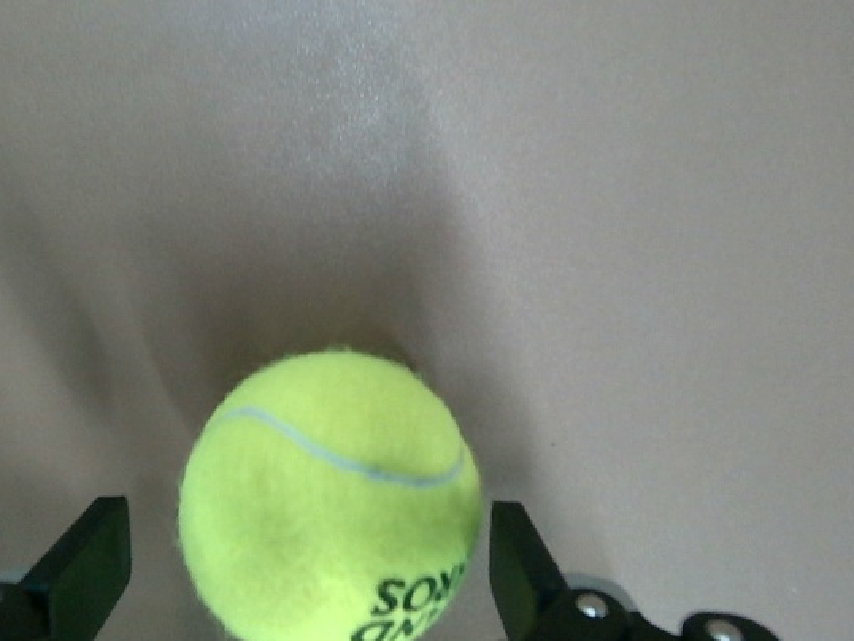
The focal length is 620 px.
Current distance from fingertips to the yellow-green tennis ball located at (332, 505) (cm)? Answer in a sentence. Distance from the claw tips to the yellow-green tennis ball located at (332, 505) is estimated at 6.2 centimetres.
